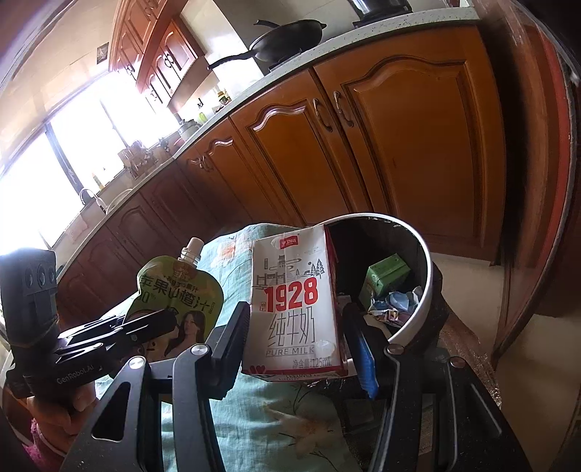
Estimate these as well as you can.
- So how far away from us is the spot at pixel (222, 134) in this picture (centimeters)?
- That's 85.6 centimeters.
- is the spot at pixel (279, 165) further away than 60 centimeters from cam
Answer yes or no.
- yes
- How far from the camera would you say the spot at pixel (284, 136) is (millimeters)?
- Roughly 696 millimeters from the viewpoint.
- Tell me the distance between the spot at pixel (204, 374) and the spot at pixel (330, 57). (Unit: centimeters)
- Close to 62.4 centimeters.
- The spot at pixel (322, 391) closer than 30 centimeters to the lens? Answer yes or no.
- yes
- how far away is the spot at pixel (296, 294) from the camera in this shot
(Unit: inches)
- It's about 4.2 inches away.
